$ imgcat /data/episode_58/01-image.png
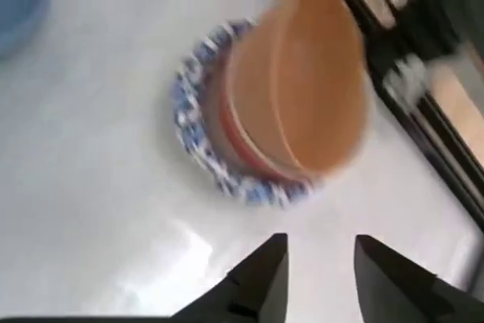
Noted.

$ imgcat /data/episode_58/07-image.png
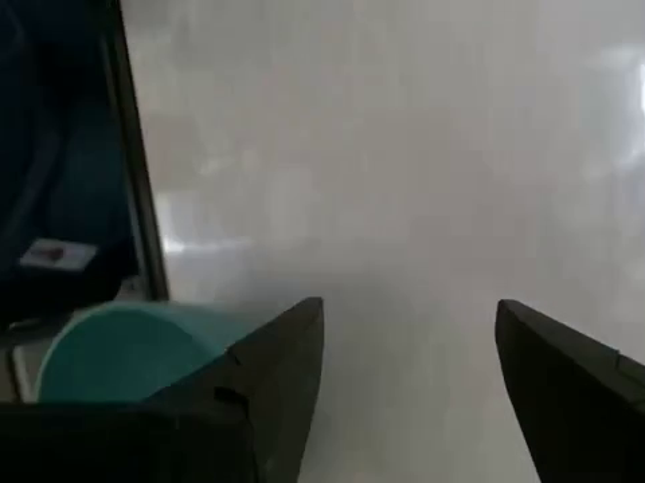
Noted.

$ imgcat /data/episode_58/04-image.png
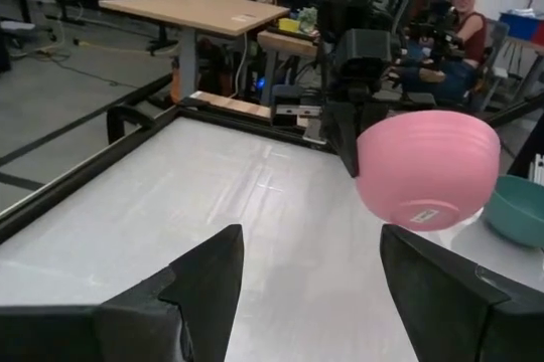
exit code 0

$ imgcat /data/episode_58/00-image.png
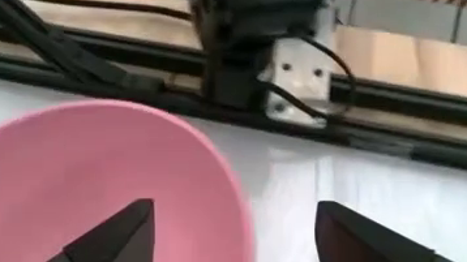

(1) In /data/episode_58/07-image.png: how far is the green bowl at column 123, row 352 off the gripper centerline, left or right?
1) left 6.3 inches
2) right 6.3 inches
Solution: 1
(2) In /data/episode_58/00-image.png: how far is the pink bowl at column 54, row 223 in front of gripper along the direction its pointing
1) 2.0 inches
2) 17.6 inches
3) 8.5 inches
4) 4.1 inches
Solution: 4
